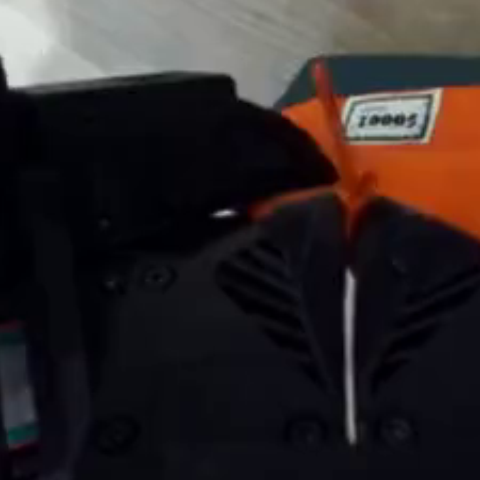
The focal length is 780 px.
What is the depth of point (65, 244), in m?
0.18
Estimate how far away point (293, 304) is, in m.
0.15
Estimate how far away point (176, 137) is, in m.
0.21
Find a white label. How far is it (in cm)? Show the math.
Position in the image: (387, 118)
Opposite edges: (344, 120), (435, 115)
Apparent span = √((435 - 344)² + (120 - 115)²) = 91 px
Real span ≈ 3.2 cm
Distance from the camera = focal length · real span / apparent span = 780 · 3.2 / 91 = 27.4 cm
